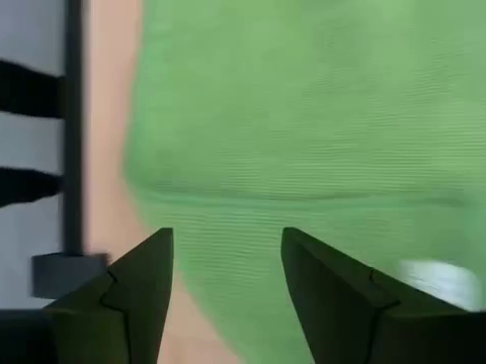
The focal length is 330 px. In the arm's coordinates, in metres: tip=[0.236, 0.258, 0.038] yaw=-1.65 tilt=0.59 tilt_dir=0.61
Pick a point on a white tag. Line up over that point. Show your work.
White tag: pixel (439, 278)
Where the gripper would land: (266, 231)
Error right in the image ~ 0.069 m
Error up in the image ~ -0.018 m
Image right, in the arm's axes = (cos(yaw), sin(yaw)) = (cos(-1.65), sin(-1.65)) = (-0.079, -0.997)
Image up, in the arm's axes = (-sin(yaw), cos(yaw)) = (0.997, -0.079)
Move = error right * image right + error up * image up = 0.069 * (-0.079, -0.997) + (-0.018) * (0.997, -0.079) = (-0.023, -0.067) m
Goal = tip + move = (0.236, 0.258) + (-0.023, -0.067) = (0.213, 0.191) m
Distance to move = sqrt((-0.023)**2 + (-0.067)**2) = 0.071 m
Lined up to begin with (within 0.02 m)? 0.071 >= 0.02, so no
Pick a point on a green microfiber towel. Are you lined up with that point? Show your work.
Green microfiber towel: pixel (331, 122)
Where the gripper would land: (266, 231)
Error right in the image ~ 0.030 m
Error up in the image ~ 0.050 m
Image right, in the arm's axes = (cos(yaw), sin(yaw)) = (cos(-1.65), sin(-1.65)) = (-0.079, -0.997)
Image up, in the arm's axes = (-sin(yaw), cos(yaw)) = (0.997, -0.079)
Move = error right * image right + error up * image up = 0.030 * (-0.079, -0.997) + 0.050 * (0.997, -0.079) = (0.047, -0.034) m
Goal = tip + move = (0.236, 0.258) + (0.047, -0.034) = (0.283, 0.224) m
Distance to move = sqrt(0.047**2 + (-0.034)**2) = 0.058 m
Lined up (within 0.02 m)? 0.058 >= 0.02, so no
